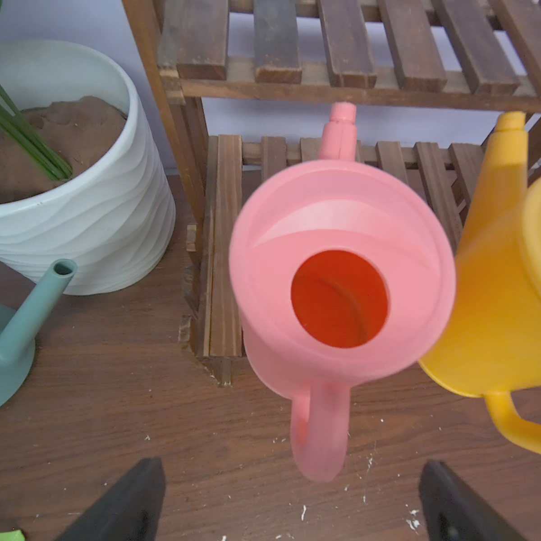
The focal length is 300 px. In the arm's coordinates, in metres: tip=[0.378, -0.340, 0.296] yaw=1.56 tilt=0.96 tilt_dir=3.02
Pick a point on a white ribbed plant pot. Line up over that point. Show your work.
White ribbed plant pot: pixel (103, 220)
Where the gripper would land: (250, 464)
Error right in the image ≈ -0.156 m
Error up in the image ≈ 0.192 m
Image right, in the arm's axes = (cos(yaw), sin(yaw)) = (cos(1.56), sin(1.56)) = (0.011, 1.000)
Image up, in the arm's axes = (-sin(yaw), cos(yaw)) = (-1.000, 0.011)
Move = error right × image right + error up × image up = -0.156 × (0.011, 1.000) + 0.192 × (-1.000, 0.011) = (-0.194, -0.154) m
Target = tip + move = (0.378, -0.340) + (-0.194, -0.154) = (0.184, -0.494) m
Distance to move = √((-0.194)² + (-0.154)²) = 0.248 m
Lined up already (within 0.02 m)? 0.248 ≥ 0.02, so no
